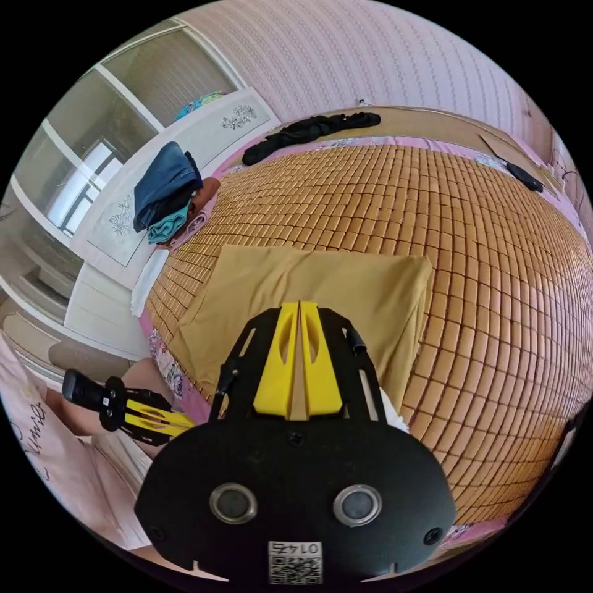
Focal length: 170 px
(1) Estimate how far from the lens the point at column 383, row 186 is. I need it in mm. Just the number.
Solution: 285
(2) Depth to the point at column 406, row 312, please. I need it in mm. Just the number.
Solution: 187
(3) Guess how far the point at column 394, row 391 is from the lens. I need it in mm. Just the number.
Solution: 158
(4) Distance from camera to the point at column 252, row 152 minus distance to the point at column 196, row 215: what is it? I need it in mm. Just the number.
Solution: 144
